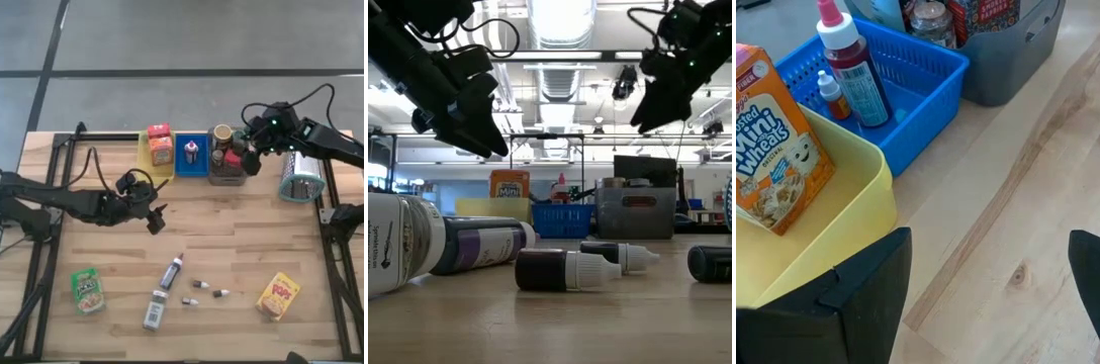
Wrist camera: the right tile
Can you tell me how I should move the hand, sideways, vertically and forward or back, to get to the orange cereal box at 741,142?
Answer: 0.143 m left, then 0.013 m up, then 0.096 m forward.
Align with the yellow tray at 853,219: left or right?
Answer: Left.
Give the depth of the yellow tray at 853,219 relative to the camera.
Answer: 0.195 m.
